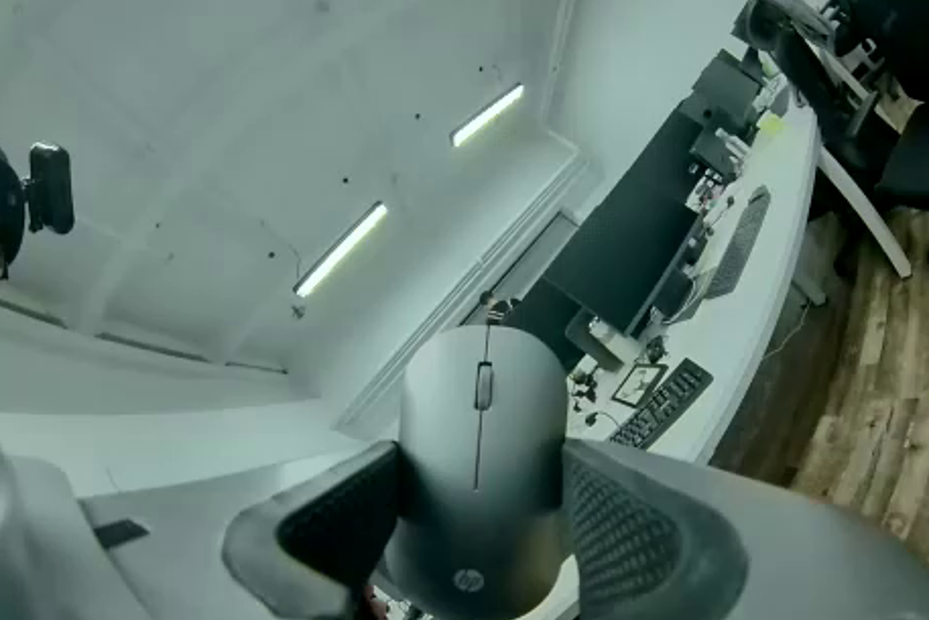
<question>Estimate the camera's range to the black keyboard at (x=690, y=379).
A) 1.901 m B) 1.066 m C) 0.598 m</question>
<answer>C) 0.598 m</answer>
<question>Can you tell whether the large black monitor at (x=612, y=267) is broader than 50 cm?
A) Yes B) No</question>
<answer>B) No</answer>
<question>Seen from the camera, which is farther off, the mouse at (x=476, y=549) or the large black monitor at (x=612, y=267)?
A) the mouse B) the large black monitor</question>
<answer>B) the large black monitor</answer>
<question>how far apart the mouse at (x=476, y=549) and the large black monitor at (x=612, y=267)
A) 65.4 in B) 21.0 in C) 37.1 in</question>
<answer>C) 37.1 in</answer>
